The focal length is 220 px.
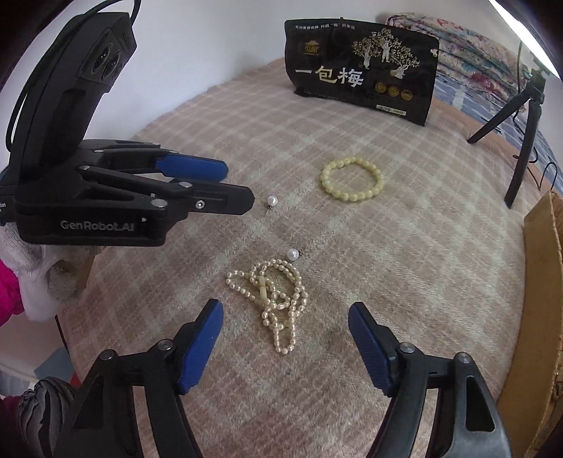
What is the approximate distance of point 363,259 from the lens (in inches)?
5.81

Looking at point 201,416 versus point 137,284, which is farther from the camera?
point 137,284

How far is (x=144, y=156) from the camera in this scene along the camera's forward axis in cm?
12.0

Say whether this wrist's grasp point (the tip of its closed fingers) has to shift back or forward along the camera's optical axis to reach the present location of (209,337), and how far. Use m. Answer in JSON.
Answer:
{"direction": "back", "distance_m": 0.037}

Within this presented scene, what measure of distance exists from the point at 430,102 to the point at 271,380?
36.4 centimetres

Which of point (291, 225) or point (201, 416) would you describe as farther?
point (291, 225)

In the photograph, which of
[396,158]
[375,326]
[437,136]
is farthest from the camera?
[437,136]

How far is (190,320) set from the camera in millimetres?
141

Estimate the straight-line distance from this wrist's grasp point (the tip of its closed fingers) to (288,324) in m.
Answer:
0.014

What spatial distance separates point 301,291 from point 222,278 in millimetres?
59

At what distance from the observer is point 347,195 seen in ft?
0.574

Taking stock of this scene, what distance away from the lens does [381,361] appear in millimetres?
69

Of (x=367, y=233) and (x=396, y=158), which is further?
(x=396, y=158)

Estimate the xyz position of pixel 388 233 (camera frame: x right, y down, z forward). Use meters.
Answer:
(0.083, -0.009, 0.156)

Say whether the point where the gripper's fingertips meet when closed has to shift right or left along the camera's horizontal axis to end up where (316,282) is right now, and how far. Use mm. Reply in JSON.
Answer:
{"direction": "right", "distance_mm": 22}

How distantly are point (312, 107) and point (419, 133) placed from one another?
0.528 ft

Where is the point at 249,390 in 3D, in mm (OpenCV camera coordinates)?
(-21, 91, 112)

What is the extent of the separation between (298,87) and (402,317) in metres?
0.376

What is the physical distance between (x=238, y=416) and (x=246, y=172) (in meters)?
0.212

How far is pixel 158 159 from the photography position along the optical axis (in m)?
0.128

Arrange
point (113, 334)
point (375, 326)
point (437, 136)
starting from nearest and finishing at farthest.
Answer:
point (375, 326)
point (113, 334)
point (437, 136)

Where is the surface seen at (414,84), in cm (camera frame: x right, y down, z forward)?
(18.2, -22.2, 19.6)

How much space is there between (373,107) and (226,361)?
36.5 centimetres

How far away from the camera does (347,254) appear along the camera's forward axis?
0.152 meters

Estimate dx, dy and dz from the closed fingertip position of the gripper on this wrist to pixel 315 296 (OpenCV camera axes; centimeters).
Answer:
(2.0, -0.2, 1.0)

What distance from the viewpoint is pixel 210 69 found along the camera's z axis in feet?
1.178

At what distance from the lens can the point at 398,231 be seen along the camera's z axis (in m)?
0.155
